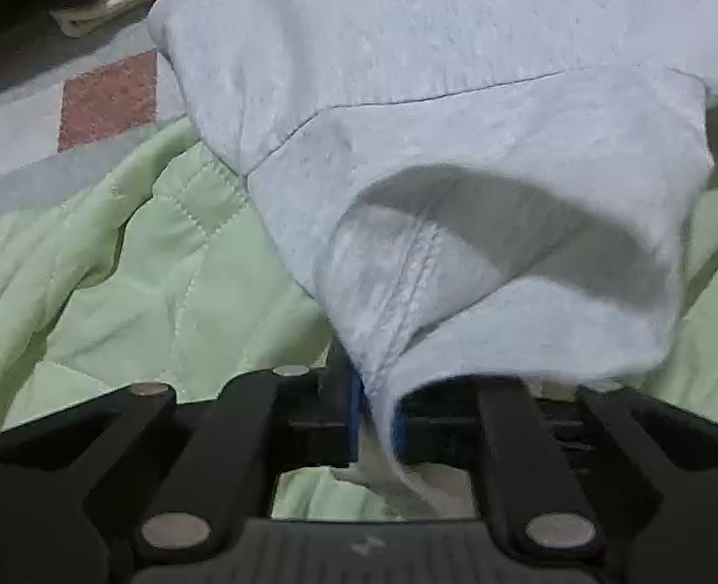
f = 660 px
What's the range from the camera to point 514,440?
85 mm
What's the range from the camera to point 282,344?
261 mm
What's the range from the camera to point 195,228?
288 mm
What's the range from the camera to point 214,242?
284 mm
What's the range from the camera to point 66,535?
61 mm
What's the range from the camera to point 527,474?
76 mm
